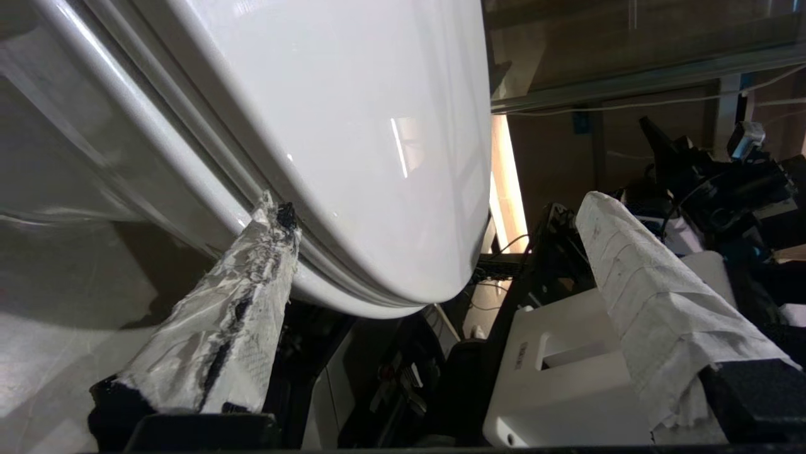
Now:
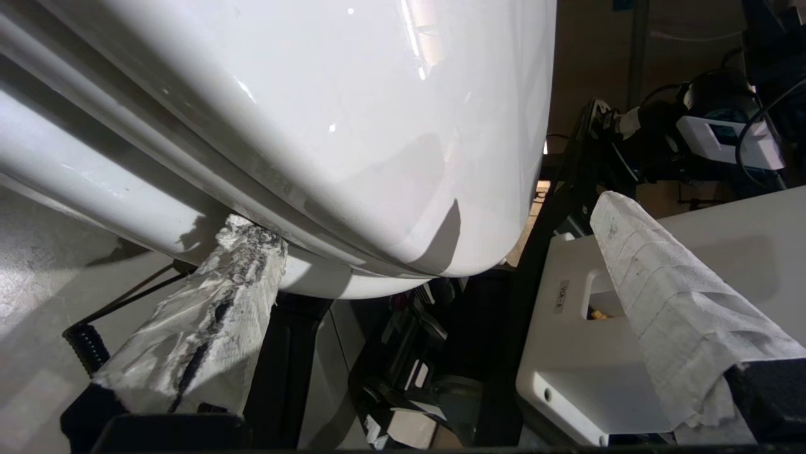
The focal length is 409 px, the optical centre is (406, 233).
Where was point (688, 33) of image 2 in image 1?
[638, 153]
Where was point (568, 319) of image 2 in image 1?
[526, 371]
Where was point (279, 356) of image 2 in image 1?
[277, 412]
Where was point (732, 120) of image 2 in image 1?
[656, 216]
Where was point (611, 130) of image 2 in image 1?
[566, 225]
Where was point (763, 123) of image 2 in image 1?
[681, 219]
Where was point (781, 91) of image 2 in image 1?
[685, 194]
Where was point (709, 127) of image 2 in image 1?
[640, 221]
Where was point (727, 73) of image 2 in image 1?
[647, 181]
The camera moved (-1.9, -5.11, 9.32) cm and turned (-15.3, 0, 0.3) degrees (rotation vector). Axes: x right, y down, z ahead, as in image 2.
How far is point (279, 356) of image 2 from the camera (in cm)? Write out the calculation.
Match in image 1: (277, 412)
Lens distortion: small
Corrected for the turn = (277, 412) rotated by (15.3, 0, -0.3) degrees = (287, 294)
Disparity in y = 294 - 356 = -62 px
Pixels from centre = 294 - 233 = 61 px
Depth = (focal length * move down - pixels from centre * move ahead) / disparity = (409 * (-5.11) - 61 * 9.32) / (-62) = (-2089.99 - 568.52) / (-62) = -2658.51 / (-62) = 42.9 cm
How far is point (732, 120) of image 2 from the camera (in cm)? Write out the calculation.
Match in image 1: (656, 216)
Lens distortion: small
Corrected for the turn = (656, 216) rotated by (15.3, 0, -0.3) degrees = (668, 101)
Disparity in x = 668 - 732 = -64 px
Pixels from centre = 668 - 406 = 262 px
Depth = (focal length * move right - pixels from centre * move ahead) / disparity = (409 * (-1.9) - 262 * 9.32) / (-64) = (-777.1 - 2441.84) / (-64) = -3218.94 / (-64) = 50.3 cm
